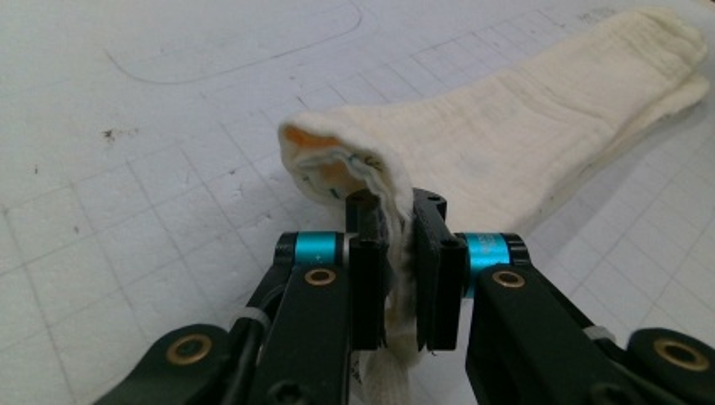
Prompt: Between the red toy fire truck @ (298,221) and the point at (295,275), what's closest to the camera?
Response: Not visible.

Prompt: Along the viewing direction, how far away is the point at (257,139)?
Response: Around 16.3 cm.

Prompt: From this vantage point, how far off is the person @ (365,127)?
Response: Not visible.

Prompt: Along the viewing direction, how far away is the point at (78,296)?
Response: Around 11.5 cm.

Prompt: Which lies at a shorter distance from the camera: the towel @ (521,127) or the point at (135,316)?
Response: The point at (135,316).

